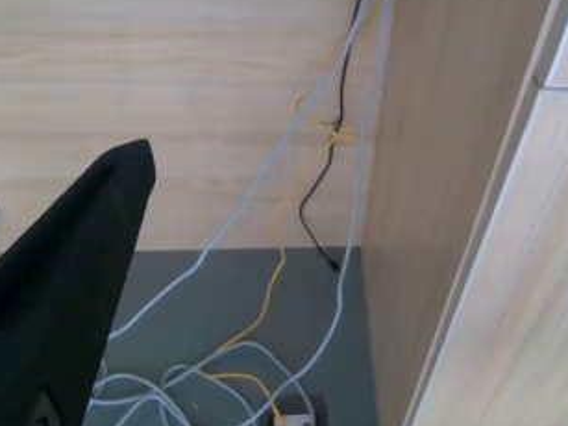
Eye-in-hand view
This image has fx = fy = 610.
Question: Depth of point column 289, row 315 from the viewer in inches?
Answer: 47.8

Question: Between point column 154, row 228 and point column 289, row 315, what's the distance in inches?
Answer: 12.7

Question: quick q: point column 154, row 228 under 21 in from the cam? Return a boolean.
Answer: False

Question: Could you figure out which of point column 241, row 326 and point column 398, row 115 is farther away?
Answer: point column 241, row 326

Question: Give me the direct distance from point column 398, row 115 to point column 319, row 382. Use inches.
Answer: 21.0

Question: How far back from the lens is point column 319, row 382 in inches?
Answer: 44.9

